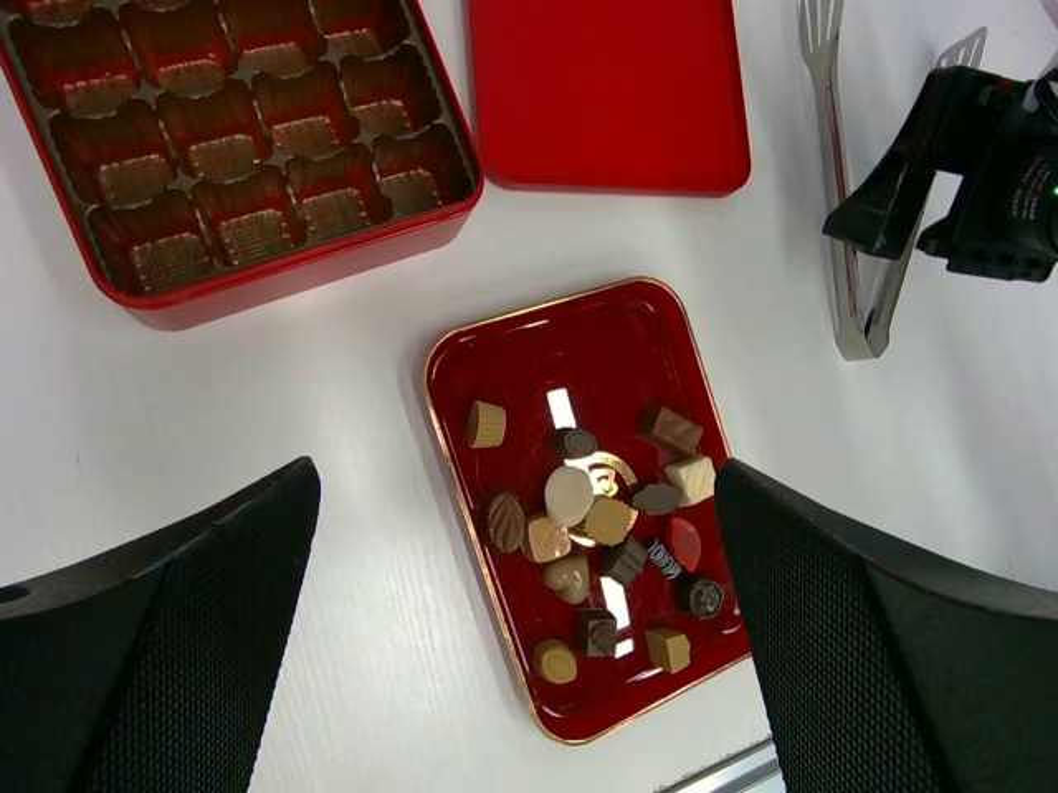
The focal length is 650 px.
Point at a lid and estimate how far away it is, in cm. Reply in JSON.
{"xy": [615, 94], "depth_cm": 40.8}
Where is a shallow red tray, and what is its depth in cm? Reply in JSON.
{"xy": [612, 347], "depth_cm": 39.5}
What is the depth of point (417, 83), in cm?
33.6
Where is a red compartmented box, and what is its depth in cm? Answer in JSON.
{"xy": [228, 144], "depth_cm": 33.2}
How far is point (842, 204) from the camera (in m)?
0.41
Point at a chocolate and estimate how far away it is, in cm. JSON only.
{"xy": [663, 428], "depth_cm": 38.5}
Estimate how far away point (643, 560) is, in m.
0.39
